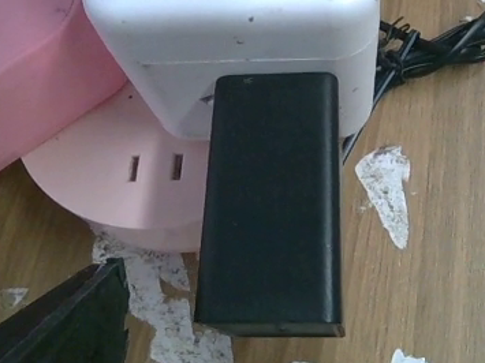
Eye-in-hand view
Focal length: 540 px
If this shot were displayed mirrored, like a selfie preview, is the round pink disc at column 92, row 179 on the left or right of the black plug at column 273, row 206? Right
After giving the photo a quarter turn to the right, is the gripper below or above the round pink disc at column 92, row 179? Below
